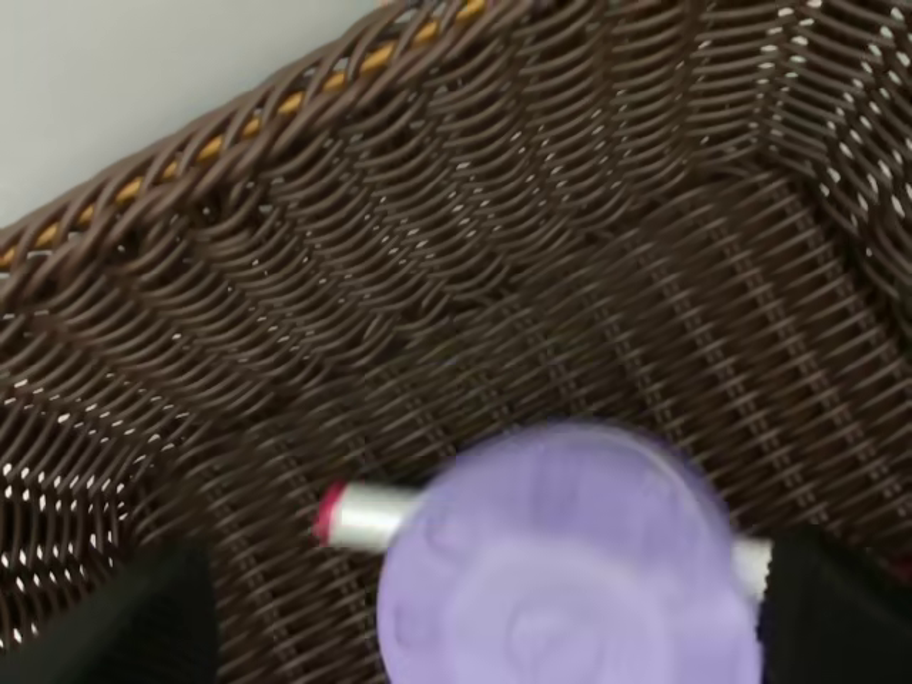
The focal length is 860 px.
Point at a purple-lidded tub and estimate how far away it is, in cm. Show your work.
Position in the image: (565, 556)
Opposite edges: (388, 553), (730, 553)
Size in pixels = 730 - 388 = 342 px
Actual size: about 7.2 cm
Distance = focal length * actual size / size in pixels = 860 * 7.2 / 342 = 18.1 cm
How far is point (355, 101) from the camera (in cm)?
19.5
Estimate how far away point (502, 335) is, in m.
0.267
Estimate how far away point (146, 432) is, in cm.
26.5
